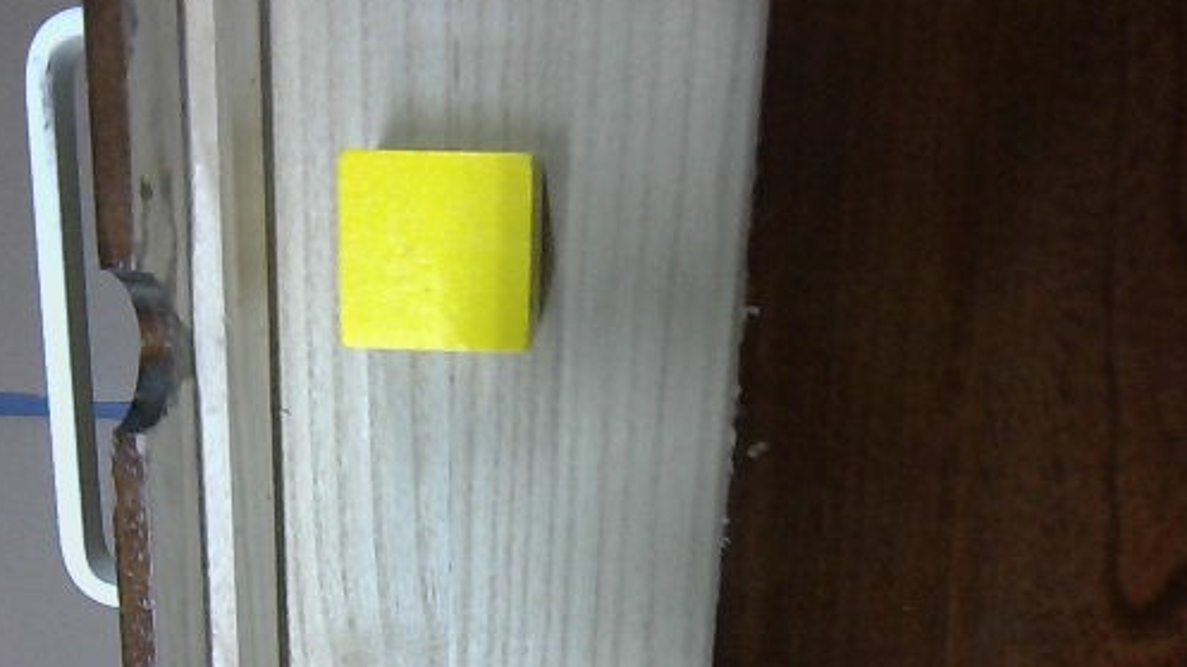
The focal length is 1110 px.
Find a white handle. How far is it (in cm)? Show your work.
Position in the image: (58, 41)
Edges: (51, 16), (86, 594)
Size in the image = sqrt((86 - 51)^2 + (594 - 16)^2) = 579 px
Real size: about 16.0 cm
Depth = focal length * real size / size in the image = 1110 * 16.0 / 579 = 30.7 cm
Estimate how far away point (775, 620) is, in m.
0.258
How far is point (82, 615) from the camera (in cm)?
48.1
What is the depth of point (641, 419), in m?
0.337
